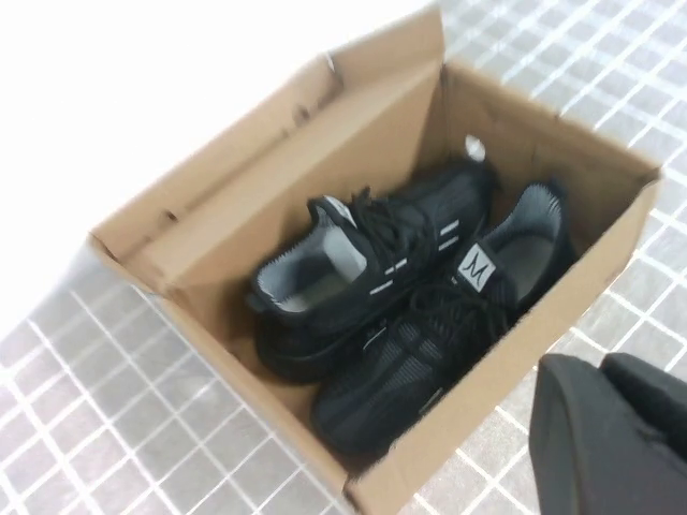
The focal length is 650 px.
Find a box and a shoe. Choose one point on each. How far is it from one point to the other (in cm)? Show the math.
Box: pixel (378, 109), depth: about 56.2 cm
Shoe: pixel (325, 292), depth: about 52.4 cm
Offset in the image plane: about 16.3 cm
Depth offset = 56.2 - 52.4 = 3.8 cm
Distance = sqrt(offset in the image plane^2 + depth offset^2) = sqrt(16.3^2 + 3.8^2) = 16.7 cm
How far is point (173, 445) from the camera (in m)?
0.556
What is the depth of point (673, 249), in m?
0.576
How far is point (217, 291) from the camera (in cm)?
53.7
